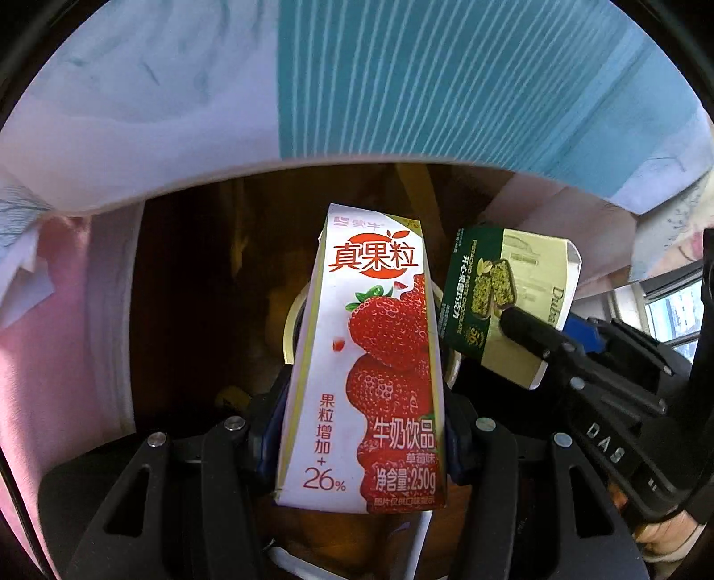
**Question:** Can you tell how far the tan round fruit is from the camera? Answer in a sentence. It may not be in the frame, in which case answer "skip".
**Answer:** skip

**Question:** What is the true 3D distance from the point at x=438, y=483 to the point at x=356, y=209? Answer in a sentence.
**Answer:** The actual distance between the point at x=438, y=483 and the point at x=356, y=209 is close to 12.0 centimetres.

